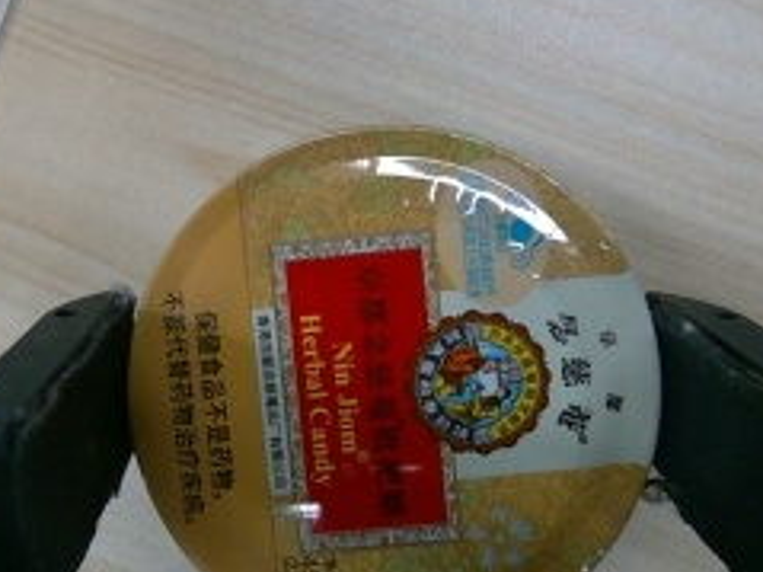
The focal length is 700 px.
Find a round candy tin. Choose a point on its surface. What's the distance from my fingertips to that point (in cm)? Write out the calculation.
Where the fingertips would meet: pixel (378, 343), depth ≈ 11.2 cm
Round candy tin: pixel (394, 394), depth ≈ 7.7 cm
Ahead = object depth − fingertip depth = 7.7 − 11.2 = -3.5 cm
Right of the fingertips ≈ -0.1 cm
Down from the fingertips ≈ 0.3 cm
Total distance = √(ahead² + right² + down²) = √((-3.5)² + (-0.1)² + 0.3²) = 3.5 cm
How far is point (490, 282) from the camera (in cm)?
7.7
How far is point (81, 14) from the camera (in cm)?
11.7
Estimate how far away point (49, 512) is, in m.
0.07
